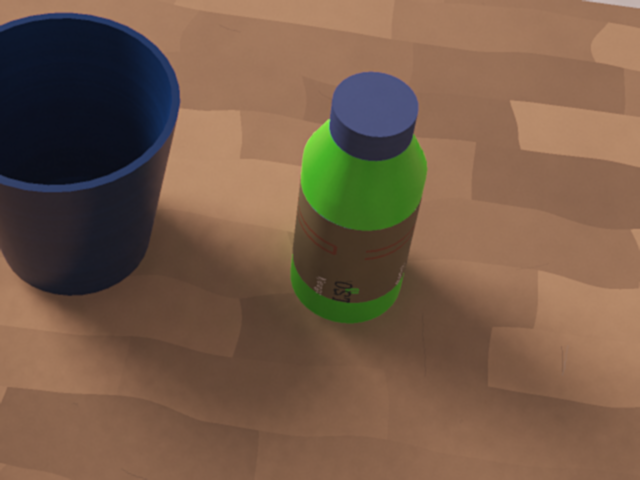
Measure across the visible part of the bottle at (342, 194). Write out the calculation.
Actual size ~ 4.4 cm
Edge pixels: (299, 189), (419, 204)
Apparent size = sqrt((419 - 299)**2 + (204 - 189)**2) = 121 px
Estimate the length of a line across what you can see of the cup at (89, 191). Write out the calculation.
Actual size ~ 10.8 cm
Edge pixels: (89, 293), (90, 15)
Apparent size = sqrt((90 - 89)**2 + (293 - 15)**2) = 278 px
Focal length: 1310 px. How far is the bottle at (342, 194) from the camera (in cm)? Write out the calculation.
Distance = focal length * actual size / apparent size = 1310 * 4.4 / 121 = 47.6 cm
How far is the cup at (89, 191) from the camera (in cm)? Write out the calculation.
Distance = focal length * actual size / apparent size = 1310 * 10.8 / 278 = 50.9 cm
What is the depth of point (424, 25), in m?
0.62
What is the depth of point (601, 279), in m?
0.54
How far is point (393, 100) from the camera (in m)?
0.45
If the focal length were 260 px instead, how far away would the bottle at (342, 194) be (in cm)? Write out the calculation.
Distance = focal length * actual size / apparent size = 260 * 4.4 / 121 = 9.5 cm
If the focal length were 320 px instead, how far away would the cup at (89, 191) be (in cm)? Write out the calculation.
Distance = focal length * actual size / apparent size = 320 * 10.8 / 278 = 12.4 cm
